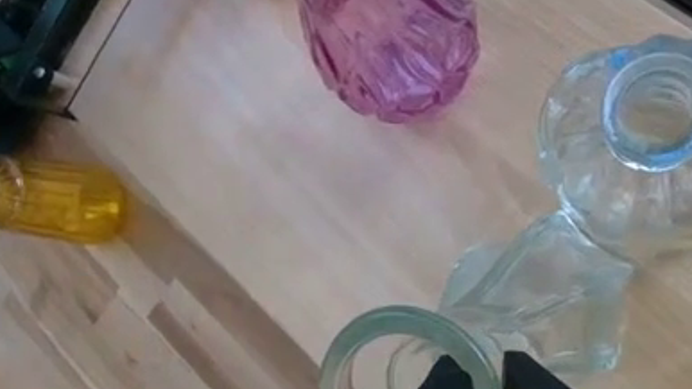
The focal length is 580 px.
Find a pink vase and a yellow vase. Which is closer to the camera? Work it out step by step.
Pink vase: at (388, 11), depth ≈ 18.3 cm
Yellow vase: at (42, 198), depth ≈ 41.6 cm
Comparison: 18.3 < 41.6
Closer: pink vase
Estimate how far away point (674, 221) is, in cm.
16.7
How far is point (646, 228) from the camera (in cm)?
16.9
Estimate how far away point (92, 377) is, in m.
0.49
